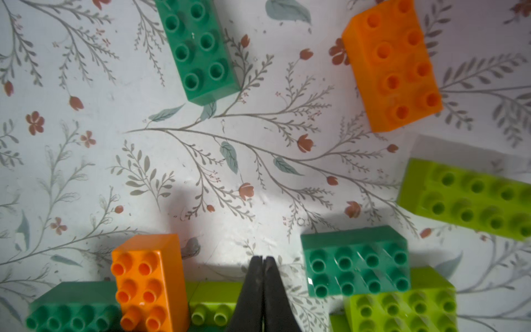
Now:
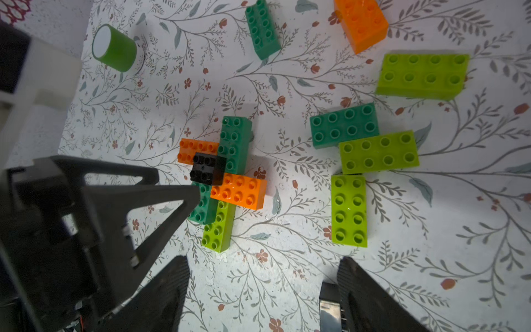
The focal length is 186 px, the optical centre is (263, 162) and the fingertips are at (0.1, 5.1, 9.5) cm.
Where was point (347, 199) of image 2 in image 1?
out of view
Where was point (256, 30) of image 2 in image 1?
[187, 52]
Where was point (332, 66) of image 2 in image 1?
[334, 146]
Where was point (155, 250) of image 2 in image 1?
out of view
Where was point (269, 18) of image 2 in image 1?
[214, 26]
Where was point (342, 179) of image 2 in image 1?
out of view
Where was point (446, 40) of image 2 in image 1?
[499, 136]
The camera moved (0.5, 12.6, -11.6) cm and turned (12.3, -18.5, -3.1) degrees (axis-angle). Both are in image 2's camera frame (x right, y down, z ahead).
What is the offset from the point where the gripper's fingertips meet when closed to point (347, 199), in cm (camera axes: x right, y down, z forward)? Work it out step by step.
In image 1: out of view, so can't triangulate
Depth ≈ 18.4 cm
Right of the camera ≈ 8.3 cm
Down from the camera ≈ 3.4 cm
Offset = (right, down, depth) - fingertips = (8.3, 3.4, 18.4) - (0.1, 5.1, 9.5) = (8.2, -1.7, 8.9) cm
Is that point where the fingertips would close? no
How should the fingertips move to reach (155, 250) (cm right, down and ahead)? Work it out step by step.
In image 1: out of view, so can't triangulate
Depth ≈ 12.5 cm
Right of the camera ≈ -7.3 cm
Down from the camera ≈ 5.5 cm
Offset = (right, down, depth) - fingertips = (-7.3, 5.5, 12.5) - (0.1, 5.1, 9.5) = (-7.4, 0.4, 3.0) cm
Is that point where the fingertips would close? no
